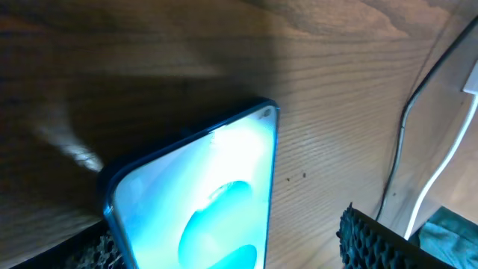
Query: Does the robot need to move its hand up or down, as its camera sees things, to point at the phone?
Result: Up
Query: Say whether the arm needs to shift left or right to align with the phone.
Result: Left
